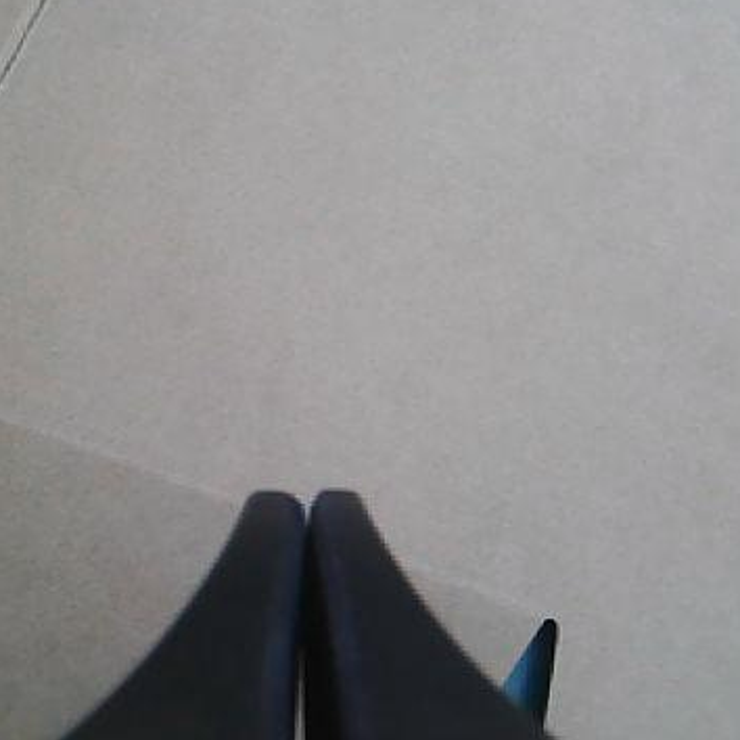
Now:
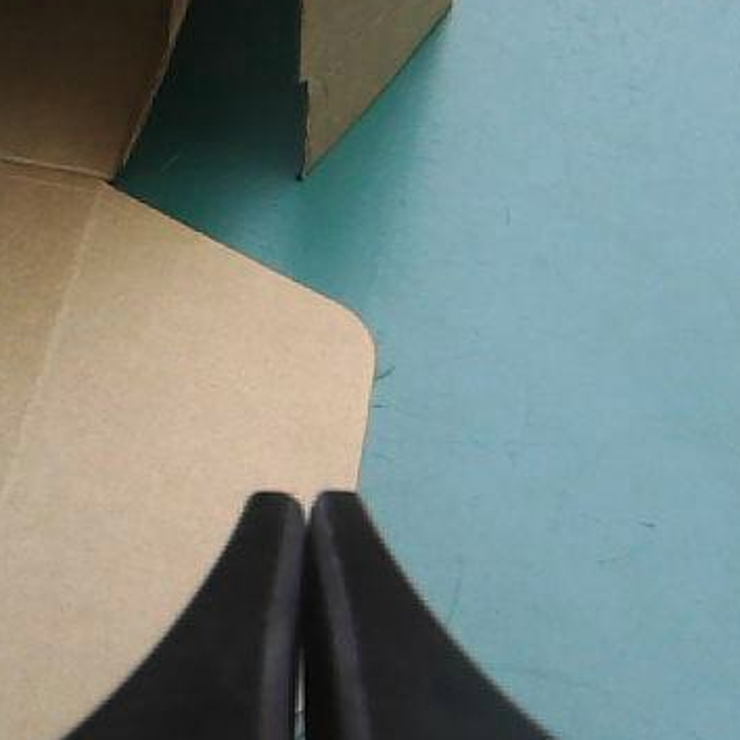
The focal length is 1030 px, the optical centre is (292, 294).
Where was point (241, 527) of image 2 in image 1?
on the gripper
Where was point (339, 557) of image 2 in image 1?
on the gripper
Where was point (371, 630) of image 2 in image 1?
on the gripper
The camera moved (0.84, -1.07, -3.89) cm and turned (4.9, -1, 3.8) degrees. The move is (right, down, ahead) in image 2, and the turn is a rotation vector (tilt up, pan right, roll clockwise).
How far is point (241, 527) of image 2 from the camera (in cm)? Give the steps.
Match in image 1: it moves with the camera, so can't triangulate
Estimated depth: about 10.7 cm
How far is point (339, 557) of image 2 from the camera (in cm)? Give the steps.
Match in image 1: it moves with the camera, so can't triangulate
Estimated depth: about 10.1 cm
